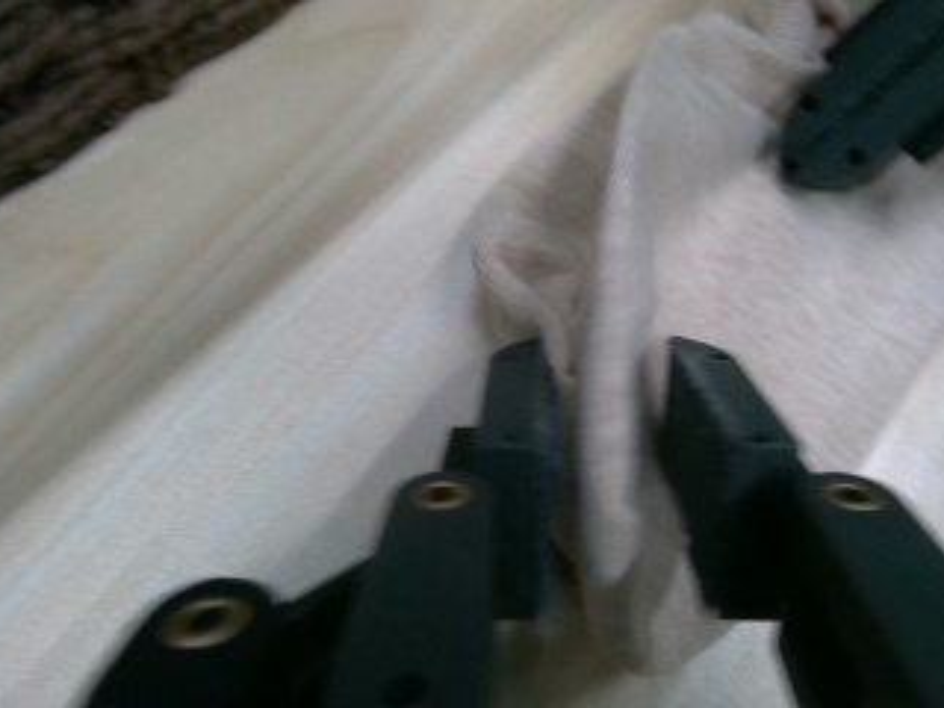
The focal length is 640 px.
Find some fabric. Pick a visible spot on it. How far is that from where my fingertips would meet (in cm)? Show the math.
Where the fingertips would meet: pixel (606, 397), depth: about 11.4 cm
Fabric: pixel (650, 243), depth: about 10.8 cm
Forward = object depth - fingertip depth = 10.8 - 11.4 = -0.6 cm
Right of the fingertips: about 0.7 cm
Down from the fingertips: about -2.6 cm
Straight-line distance = sqrt(forward^2 + right^2 + down^2) = sqrt((-0.6)^2 + 0.7^2 + (-2.6)^2) = 2.8 cm
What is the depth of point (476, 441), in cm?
7.3
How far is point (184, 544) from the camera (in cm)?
10.1
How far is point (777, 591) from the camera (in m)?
0.07
